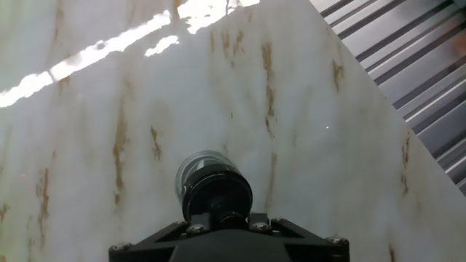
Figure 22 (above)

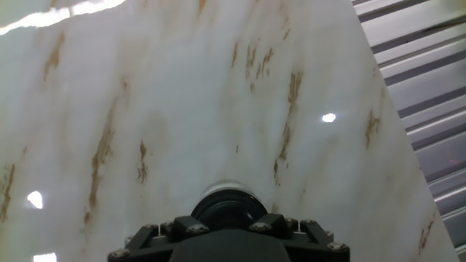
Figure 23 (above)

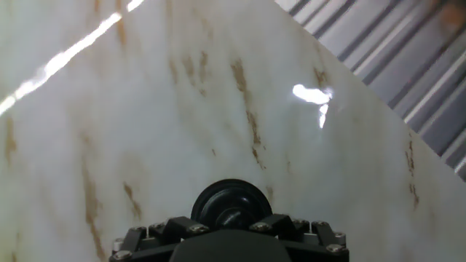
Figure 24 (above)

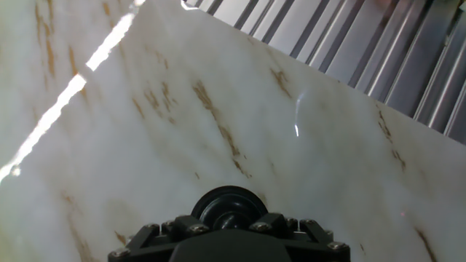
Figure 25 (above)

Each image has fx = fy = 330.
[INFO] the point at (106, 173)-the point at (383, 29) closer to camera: point at (106, 173)
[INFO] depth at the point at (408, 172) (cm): 38
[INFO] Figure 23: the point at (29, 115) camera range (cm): 35
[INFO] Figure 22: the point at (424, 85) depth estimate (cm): 45
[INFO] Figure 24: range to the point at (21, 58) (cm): 37
